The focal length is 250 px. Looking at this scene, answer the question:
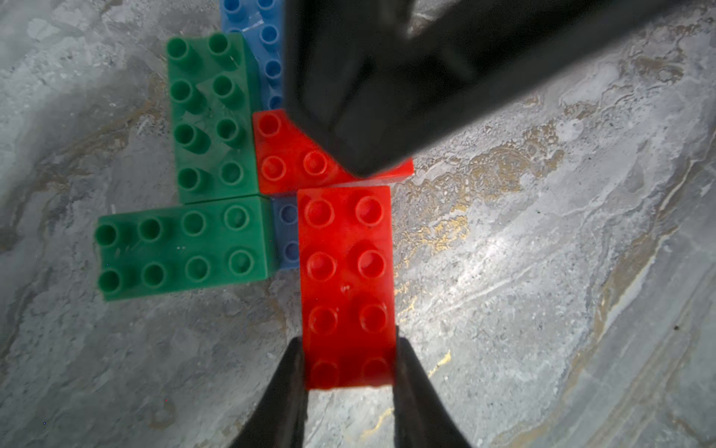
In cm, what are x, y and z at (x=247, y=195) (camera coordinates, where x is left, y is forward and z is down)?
(3.9, 9.3, -0.6)

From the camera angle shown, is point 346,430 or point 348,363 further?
point 346,430

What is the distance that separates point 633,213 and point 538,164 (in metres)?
0.062

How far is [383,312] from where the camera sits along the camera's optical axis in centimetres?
8.0

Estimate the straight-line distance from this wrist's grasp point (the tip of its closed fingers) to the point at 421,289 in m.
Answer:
0.059

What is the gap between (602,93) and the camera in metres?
0.148

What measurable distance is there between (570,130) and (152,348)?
260 millimetres

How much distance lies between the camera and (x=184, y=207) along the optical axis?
0.293ft

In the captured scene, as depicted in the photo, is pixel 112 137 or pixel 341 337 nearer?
pixel 341 337

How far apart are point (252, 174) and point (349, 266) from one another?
0.047 metres

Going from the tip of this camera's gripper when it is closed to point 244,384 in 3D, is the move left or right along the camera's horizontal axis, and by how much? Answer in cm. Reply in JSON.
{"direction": "left", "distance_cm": 5.8}

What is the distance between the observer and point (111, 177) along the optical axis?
136 mm

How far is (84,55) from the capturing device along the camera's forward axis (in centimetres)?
13.8

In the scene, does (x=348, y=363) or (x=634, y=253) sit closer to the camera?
(x=348, y=363)

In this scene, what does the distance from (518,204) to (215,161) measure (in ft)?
0.506

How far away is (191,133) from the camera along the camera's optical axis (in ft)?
0.309

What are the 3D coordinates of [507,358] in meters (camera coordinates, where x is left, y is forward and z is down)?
(-0.086, 0.139, 0.076)

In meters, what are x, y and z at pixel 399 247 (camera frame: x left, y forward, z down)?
(-0.026, 0.139, 0.018)

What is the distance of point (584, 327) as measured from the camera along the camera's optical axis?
141 mm

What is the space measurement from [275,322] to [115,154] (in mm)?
122

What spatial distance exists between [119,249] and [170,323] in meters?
0.065

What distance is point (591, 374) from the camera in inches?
5.51

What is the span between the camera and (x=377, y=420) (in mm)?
61

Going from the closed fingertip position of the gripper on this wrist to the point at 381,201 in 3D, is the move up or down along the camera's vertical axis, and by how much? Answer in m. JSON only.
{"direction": "up", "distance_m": 0.054}

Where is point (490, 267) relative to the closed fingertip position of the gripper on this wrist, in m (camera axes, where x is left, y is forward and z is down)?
(-0.078, 0.045, -0.021)
